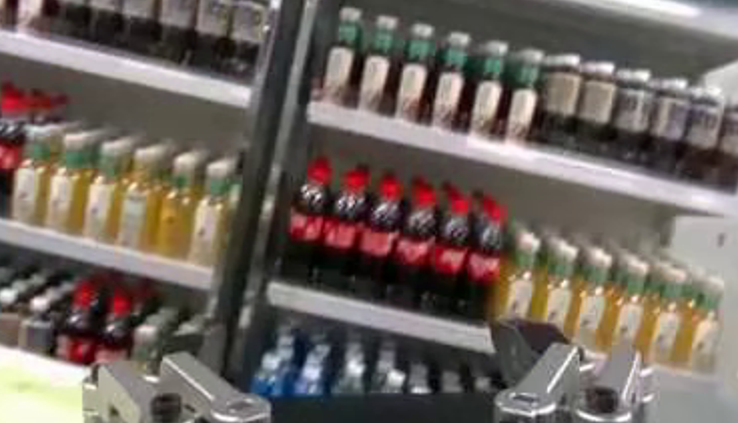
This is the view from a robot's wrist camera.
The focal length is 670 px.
In this picture, how far from the camera is the surface at column 59, row 51? Tell me briefly.
Roughly 111.4 cm.
Give me the depth of the surface at column 736, row 9. Tell me briefly.
Estimated at 121.3 cm.
Give me the range from the camera to the surface at column 664, row 125. Tell me briefly.
Looks like 118.4 cm.
i need the depth for the surface at column 345, row 95
Tell me briefly.
Roughly 117.0 cm from the viewpoint.
